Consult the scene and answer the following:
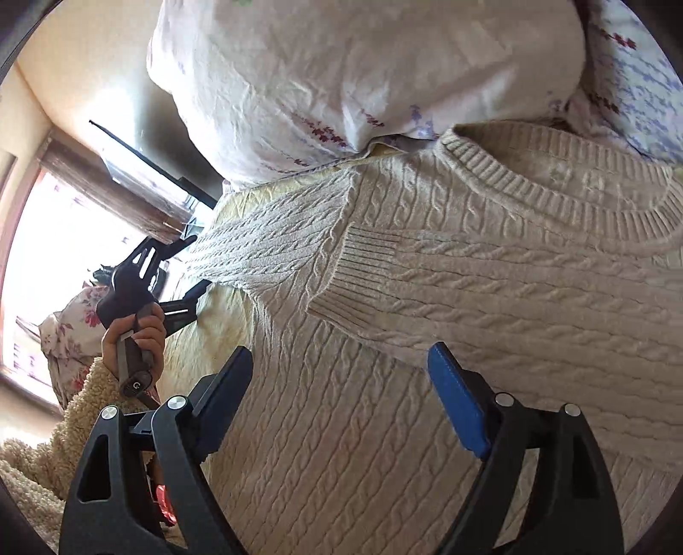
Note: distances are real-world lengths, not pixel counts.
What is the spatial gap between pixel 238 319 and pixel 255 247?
0.077 m

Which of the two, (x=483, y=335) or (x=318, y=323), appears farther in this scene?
(x=318, y=323)

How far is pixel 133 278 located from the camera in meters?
0.210

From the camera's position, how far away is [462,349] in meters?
0.112

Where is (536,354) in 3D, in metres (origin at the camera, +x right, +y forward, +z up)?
(0.087, 0.090, -0.034)

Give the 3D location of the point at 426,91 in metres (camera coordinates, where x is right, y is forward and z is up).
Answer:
(0.047, 0.114, 0.104)

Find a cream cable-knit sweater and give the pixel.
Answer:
(384, 406)

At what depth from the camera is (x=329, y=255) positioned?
0.625 feet

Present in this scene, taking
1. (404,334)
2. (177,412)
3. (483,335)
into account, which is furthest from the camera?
(404,334)

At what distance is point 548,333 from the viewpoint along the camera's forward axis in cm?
8.9

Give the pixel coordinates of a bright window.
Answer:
[51, 256]

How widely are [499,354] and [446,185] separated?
103mm

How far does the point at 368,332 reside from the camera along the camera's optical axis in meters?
0.147

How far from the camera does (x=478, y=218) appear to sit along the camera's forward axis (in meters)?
0.128

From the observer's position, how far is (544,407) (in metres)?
0.078

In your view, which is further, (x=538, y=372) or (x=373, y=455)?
(x=373, y=455)

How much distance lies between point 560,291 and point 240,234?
0.311 meters

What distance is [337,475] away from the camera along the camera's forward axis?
120 millimetres

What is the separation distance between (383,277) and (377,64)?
12.3 cm
